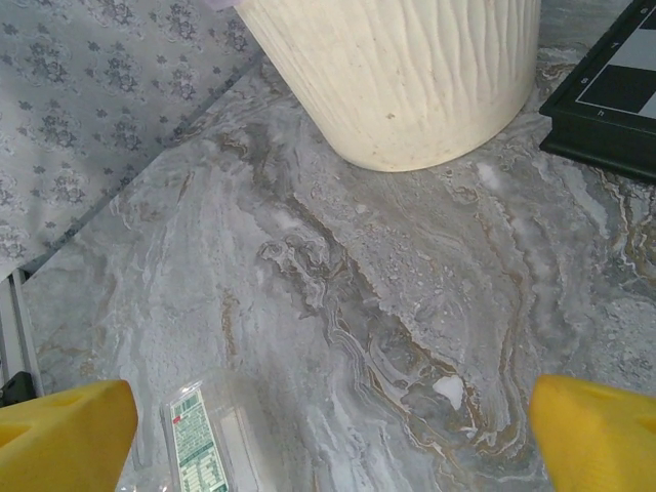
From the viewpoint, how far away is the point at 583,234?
27.9 centimetres

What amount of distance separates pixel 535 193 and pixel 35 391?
1.760 ft

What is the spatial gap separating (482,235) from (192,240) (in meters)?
0.311

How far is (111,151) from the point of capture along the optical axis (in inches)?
23.56

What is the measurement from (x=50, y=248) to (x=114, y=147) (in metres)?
0.186

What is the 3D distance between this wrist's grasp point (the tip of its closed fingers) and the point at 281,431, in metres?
0.229

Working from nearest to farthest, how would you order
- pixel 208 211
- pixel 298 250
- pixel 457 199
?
pixel 457 199 → pixel 298 250 → pixel 208 211

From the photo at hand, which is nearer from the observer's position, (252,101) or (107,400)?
(107,400)

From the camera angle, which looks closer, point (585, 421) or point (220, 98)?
point (585, 421)

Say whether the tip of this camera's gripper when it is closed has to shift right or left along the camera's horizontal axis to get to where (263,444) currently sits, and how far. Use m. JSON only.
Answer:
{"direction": "left", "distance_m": 0.049}

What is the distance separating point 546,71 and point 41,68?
1.923 feet

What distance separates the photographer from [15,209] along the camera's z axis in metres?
0.558

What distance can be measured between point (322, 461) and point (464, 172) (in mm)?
256

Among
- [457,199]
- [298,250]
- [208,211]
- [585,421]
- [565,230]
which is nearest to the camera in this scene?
[585,421]

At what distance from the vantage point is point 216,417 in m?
0.270

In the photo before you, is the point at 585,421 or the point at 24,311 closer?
the point at 585,421

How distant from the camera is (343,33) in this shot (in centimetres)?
25.5

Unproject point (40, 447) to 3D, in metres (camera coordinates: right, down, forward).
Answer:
(-0.048, 0.033, 0.066)

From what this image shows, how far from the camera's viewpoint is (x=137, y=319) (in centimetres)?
42.5

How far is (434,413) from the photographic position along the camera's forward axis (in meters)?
0.260

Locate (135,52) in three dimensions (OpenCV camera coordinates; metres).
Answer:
(-0.272, -0.272, 0.557)

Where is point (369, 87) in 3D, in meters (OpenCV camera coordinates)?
(0.029, -0.116, 0.292)

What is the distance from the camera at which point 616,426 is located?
6.7 centimetres

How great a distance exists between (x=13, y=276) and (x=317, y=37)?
0.591 m

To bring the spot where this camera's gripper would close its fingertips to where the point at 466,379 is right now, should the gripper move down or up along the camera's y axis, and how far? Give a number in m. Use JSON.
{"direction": "down", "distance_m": 0.052}

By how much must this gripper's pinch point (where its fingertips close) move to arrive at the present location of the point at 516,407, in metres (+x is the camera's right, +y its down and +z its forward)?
(0.113, 0.063, 0.149)

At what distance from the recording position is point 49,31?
0.489 meters
